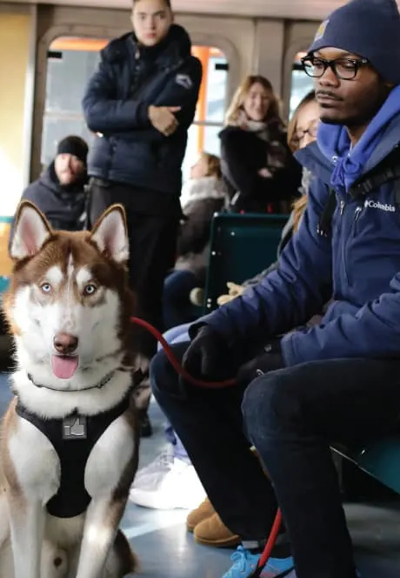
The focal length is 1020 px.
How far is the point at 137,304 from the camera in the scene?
15.9 ft

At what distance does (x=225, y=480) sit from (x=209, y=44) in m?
5.88

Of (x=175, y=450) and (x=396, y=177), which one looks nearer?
(x=396, y=177)

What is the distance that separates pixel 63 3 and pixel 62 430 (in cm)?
612

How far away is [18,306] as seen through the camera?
2448 millimetres

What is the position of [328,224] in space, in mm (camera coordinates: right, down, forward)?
(350, -177, 2803)

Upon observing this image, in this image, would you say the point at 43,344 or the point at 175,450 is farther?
the point at 175,450

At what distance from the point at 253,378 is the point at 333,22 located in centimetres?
92

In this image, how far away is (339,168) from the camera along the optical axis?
8.48 feet

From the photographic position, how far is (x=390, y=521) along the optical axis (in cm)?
383

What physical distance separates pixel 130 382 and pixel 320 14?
5820mm

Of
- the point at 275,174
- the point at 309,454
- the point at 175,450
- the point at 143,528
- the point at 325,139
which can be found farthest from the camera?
the point at 275,174

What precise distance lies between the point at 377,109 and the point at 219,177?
14.3ft

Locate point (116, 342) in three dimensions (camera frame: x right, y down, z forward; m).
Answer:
(-0.20, 0.13, 2.50)

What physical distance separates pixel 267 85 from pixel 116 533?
3.65 metres

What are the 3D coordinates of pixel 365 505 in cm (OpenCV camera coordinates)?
(65, 85, 405)

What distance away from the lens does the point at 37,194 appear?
7312mm

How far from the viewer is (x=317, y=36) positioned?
2.60 m

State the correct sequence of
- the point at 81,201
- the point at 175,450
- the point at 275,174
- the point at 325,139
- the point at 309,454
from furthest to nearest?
1. the point at 81,201
2. the point at 275,174
3. the point at 175,450
4. the point at 325,139
5. the point at 309,454

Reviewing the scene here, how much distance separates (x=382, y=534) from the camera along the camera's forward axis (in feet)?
12.0

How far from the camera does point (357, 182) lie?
254cm

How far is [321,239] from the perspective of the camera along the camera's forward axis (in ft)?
9.33

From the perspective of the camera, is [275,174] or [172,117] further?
[275,174]
